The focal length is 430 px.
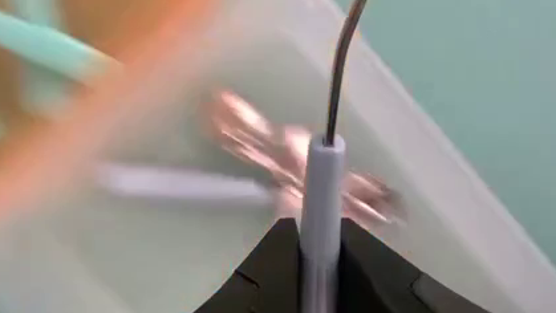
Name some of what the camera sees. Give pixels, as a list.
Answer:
- spoon [341,59]

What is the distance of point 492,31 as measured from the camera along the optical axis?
0.254m

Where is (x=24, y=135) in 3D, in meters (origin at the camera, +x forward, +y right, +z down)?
(0.243, -0.142, -0.011)

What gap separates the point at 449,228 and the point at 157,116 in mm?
180

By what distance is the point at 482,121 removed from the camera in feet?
0.829

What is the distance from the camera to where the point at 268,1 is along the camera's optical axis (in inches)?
9.75

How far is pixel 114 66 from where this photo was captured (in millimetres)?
244

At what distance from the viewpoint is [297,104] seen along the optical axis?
24.6 centimetres

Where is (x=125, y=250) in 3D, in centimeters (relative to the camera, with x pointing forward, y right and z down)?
(24.4, -8.7, 5.3)

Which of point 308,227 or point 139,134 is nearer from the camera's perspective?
point 308,227

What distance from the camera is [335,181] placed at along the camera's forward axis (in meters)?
0.088

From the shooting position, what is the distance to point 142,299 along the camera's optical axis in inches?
9.62

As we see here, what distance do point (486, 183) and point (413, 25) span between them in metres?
0.102

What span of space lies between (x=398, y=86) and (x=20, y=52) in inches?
8.19

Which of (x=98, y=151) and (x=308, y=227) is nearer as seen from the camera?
(x=308, y=227)

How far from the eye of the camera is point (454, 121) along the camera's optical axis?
0.252 m

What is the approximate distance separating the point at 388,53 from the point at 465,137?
0.067 metres
